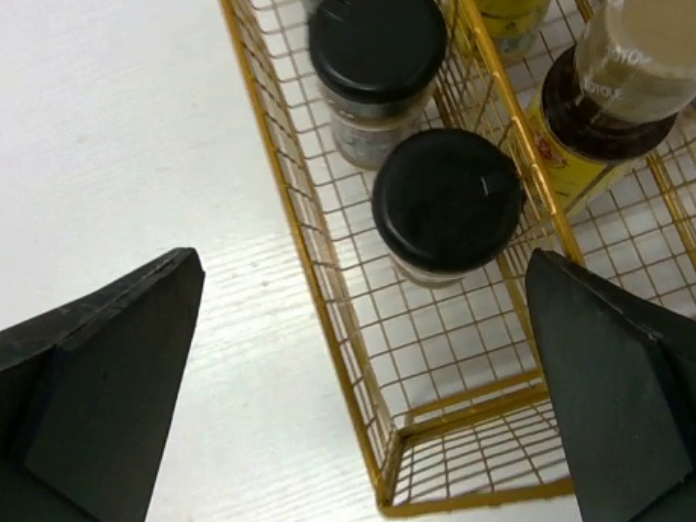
### Where is the basket seen at (x=278, y=166) left-right relative to the gripper fingers, and how far? (in centimeters) No need to be exact.
Left by 3 centimetres

### Project the fingertip-to-basket seen at (x=278, y=166) vector onto the approach axis: how long is it? (in centimeters) No need to be exact.
5 centimetres

